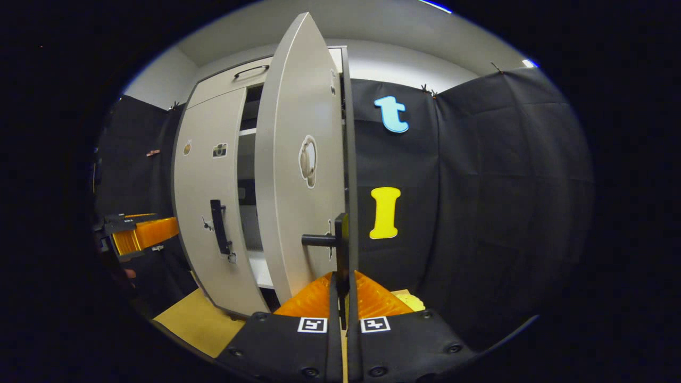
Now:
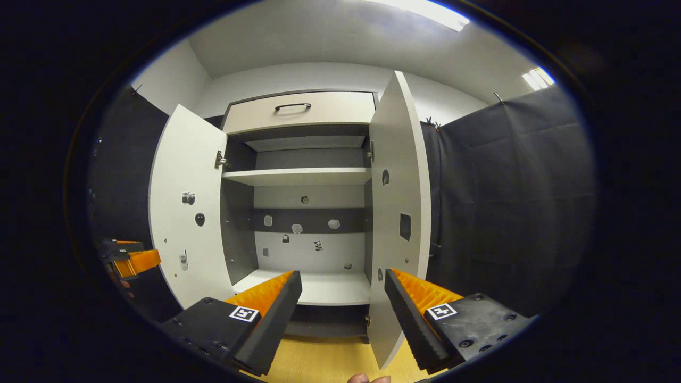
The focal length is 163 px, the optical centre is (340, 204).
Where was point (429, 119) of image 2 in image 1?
[423, 86]
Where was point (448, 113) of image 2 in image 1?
[445, 82]
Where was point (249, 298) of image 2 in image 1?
on the gripper
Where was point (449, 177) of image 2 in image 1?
[448, 145]
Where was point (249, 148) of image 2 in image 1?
hidden
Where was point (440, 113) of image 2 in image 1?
[436, 82]
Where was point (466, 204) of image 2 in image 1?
[469, 176]
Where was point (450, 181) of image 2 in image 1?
[450, 149]
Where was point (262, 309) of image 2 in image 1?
on the gripper
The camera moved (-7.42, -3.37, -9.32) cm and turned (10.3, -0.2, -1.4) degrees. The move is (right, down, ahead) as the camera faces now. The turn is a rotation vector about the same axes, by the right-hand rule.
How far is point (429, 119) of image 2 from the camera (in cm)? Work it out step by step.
Same point in image 1: (423, 86)
Lens distortion: too large to triangulate
Depth by eye ~ 81.2 cm
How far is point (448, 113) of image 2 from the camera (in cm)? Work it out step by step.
Same point in image 1: (445, 82)
Lens distortion: too large to triangulate
Depth by eye ~ 80.4 cm
